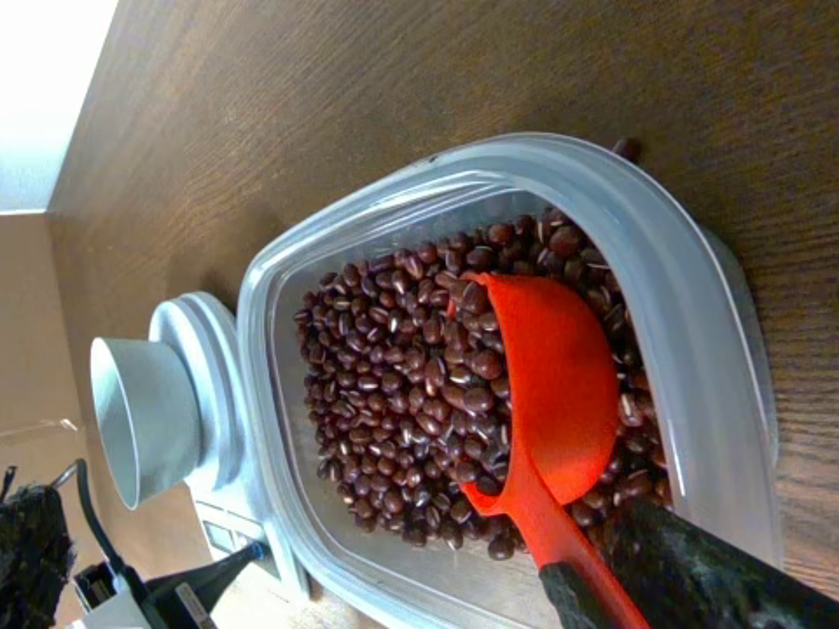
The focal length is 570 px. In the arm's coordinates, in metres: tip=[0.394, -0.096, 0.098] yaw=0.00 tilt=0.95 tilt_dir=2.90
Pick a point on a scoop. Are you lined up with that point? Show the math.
Scoop: pixel (558, 355)
Spot straight below the gripper: (666, 383)
Offset right in the image ≈ 0.002 m
Offset up in the image ≈ 0.019 m
Image right, in the arm's axes = (cos(yaw), sin(yaw)) = (cos(0.00), sin(0.00)) = (1.000, 0.000)
Image up, in the arm's axes = (-sin(yaw), cos(yaw)) = (0.000, 1.000)
Move = offset right × image right + offset up × image up = 0.002 × (1.000, 0.000) + 0.019 × (0.000, 1.000) = (0.002, 0.019) m
New position = tip + move = (0.394, -0.096) + (0.002, 0.019) = (0.396, -0.077) m
Length of the move = √(0.002² + 0.019²) = 0.019 m
Lined up (within 0.02 m)? 0.019 < 0.02, so yes
